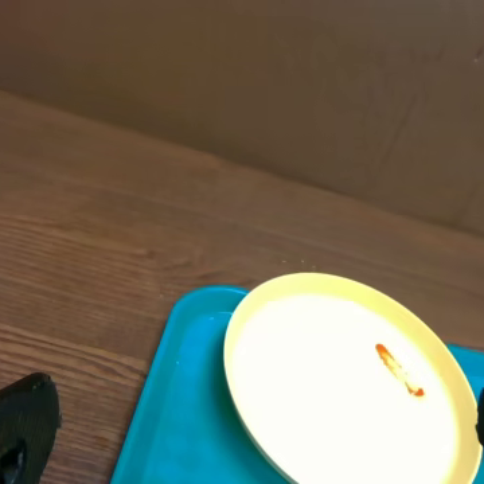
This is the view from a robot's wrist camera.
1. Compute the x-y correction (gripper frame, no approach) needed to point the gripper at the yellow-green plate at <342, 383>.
right 5.3 centimeters and down 15.6 centimeters
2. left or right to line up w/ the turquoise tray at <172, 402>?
left
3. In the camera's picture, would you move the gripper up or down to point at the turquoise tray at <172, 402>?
down
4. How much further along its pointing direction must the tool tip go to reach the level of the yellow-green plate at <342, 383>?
16.6 centimeters
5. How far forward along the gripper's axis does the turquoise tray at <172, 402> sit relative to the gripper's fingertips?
12.9 centimeters
